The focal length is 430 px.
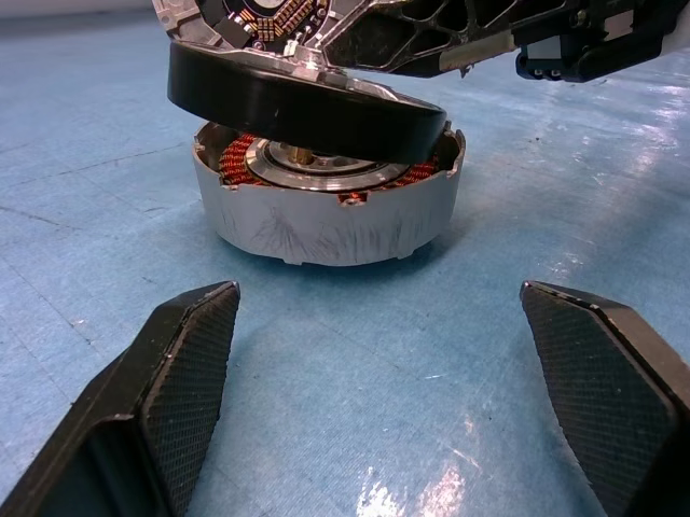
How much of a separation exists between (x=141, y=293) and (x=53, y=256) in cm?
4.0

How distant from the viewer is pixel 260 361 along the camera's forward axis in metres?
0.11

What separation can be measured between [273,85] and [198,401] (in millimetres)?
68

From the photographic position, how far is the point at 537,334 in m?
0.10

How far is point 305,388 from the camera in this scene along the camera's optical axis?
0.347 ft

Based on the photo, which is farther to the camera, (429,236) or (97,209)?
(97,209)

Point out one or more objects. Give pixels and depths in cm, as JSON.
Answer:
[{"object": "motor housing", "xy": [330, 209], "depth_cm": 11.7}]

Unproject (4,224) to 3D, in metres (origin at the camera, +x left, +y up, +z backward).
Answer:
(0.128, 0.014, -0.158)

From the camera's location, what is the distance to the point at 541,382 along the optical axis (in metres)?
0.11

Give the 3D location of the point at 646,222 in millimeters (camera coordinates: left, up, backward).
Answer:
(-124, 17, -174)

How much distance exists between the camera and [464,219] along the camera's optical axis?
0.562 feet

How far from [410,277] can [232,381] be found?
0.07 m

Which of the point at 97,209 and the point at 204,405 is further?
the point at 97,209

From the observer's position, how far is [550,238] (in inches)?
6.40

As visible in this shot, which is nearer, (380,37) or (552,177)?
(380,37)

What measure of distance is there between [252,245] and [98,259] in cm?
5.6

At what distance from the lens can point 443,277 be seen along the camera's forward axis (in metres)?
0.14

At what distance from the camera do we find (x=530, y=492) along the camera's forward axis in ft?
0.29
